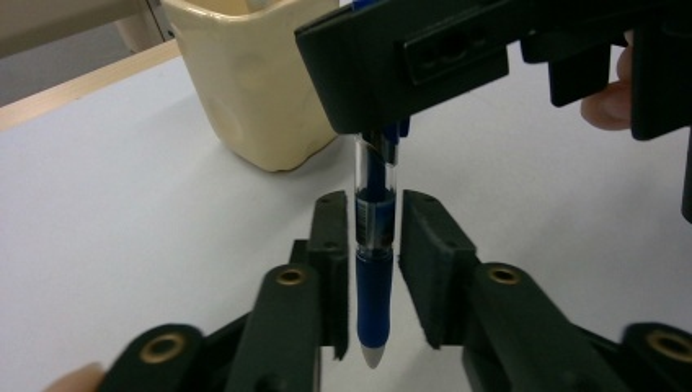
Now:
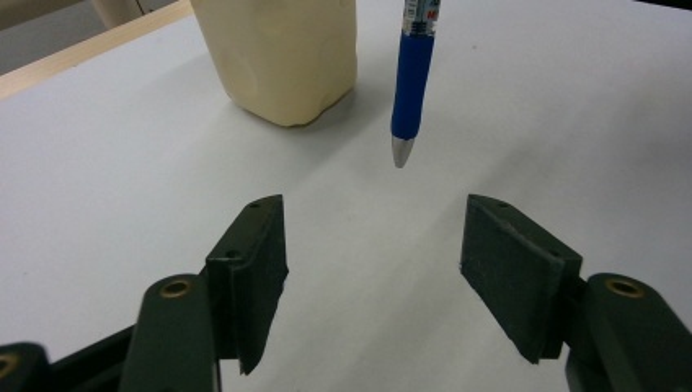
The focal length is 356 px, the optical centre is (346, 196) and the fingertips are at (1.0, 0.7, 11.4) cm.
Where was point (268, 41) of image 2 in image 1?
[249, 95]
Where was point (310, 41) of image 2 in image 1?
[292, 95]
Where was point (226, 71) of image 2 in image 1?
[214, 116]
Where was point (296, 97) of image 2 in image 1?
[279, 144]
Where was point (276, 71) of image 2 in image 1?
[259, 121]
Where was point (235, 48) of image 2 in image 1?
[220, 97]
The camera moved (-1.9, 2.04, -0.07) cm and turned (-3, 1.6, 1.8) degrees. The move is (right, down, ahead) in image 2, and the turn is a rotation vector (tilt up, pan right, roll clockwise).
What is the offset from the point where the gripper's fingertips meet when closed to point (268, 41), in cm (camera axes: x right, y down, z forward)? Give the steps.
In image 1: (249, 95)
Lens distortion: small
With the camera's turn undone = (249, 95) rotated by (3, -1.6, -1.8) degrees = (233, 77)
Parallax in y = 77 - 41 = 36 px
Pixels from centre = 77 - 196 = -119 px
Depth = (focal length × move down - pixels from centre × move ahead) / parallax = (356 × 2.04 - (-119) × (-0.07)) / 36 = (726.24 - 8.33) / 36 = 717.91 / 36 = 19.9 cm
Right of the camera = (x - centre x) × depth / focal length = (268 - 346) × 19.9 / 356 = -4.4 cm
Down from the camera = (y - centre y) × depth / focal length = (41 - 196) × 19.9 / 356 = -8.7 cm
From the fingertips = (right, down, depth) - fingertips = (-4.4, -8.7, 19.9) - (1.0, 0.7, 11.4) = (-5.4, -9.4, 8.5) cm
Would closing now pinch that exact spot? no
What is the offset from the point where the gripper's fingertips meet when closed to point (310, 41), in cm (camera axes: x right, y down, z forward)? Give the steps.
In image 1: (292, 95)
Lens distortion: small
With the camera's turn undone = (292, 95) rotated by (3, -1.6, -1.8) degrees = (277, 76)
Parallax in y = 76 - 41 = 35 px
Pixels from centre = 76 - 196 = -120 px
Depth = (focal length × move down - pixels from centre × move ahead) / parallax = (356 × 2.04 - (-120) × (-0.07)) / 35 = (726.24 - 8.4) / 35 = 717.84 / 35 = 20.5 cm
Right of the camera = (x - centre x) × depth / focal length = (310 - 346) × 20.5 / 356 = -2.1 cm
Down from the camera = (y - centre y) × depth / focal length = (41 - 196) × 20.5 / 356 = -8.9 cm
From the fingertips = (right, down, depth) - fingertips = (-2.1, -8.9, 20.5) - (1.0, 0.7, 11.4) = (-3.1, -9.6, 9.1) cm
Would closing now pinch that exact spot? no
